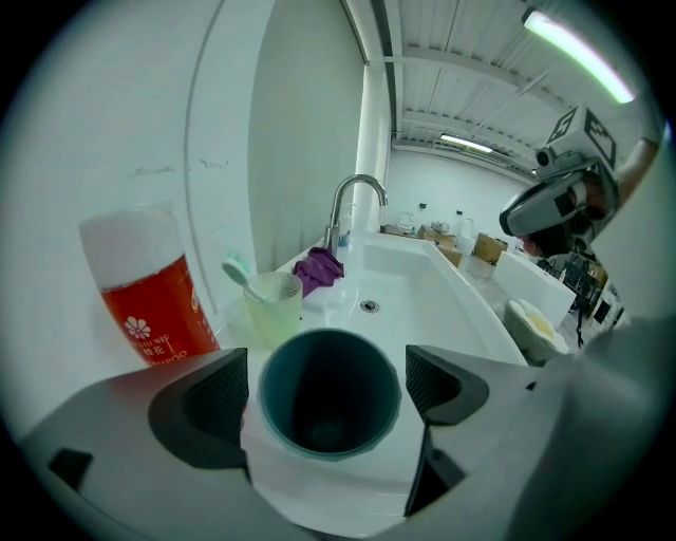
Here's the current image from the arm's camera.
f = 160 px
Input: Can you tell how far the toothbrush at (236,272) is from the camera? Use millimetres.
Output: About 108 mm.
Input: Does pixel (372,151) lie farther from the camera than pixel (442,281)?
Output: yes
Input: Give me the depth of pixel (477,212). Use millimetres.
Output: 3610 mm, roughly.
Input: Could you work out the distance between the toothbrush at (236,272) and pixel (238,225)? Use millimetres.
Output: I get 134 mm.
Input: i need the depth for pixel (238,225)
Use millimetres.
Output: Pixel (238,225) sits about 204 mm away.
Input: Guess how far pixel (434,284) is from the lens. Use millimetres.
Output: Looks like 520 mm.
